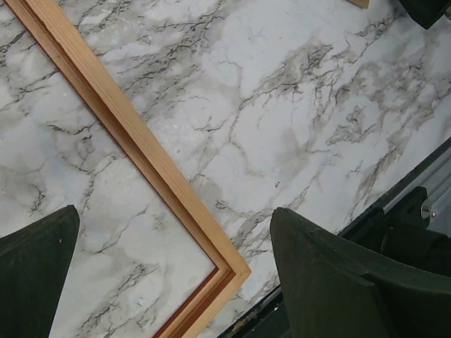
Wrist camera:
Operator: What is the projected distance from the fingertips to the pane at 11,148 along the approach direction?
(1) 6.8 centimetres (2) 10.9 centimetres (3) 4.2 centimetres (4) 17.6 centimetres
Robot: 1
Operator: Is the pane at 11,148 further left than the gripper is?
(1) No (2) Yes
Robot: 2
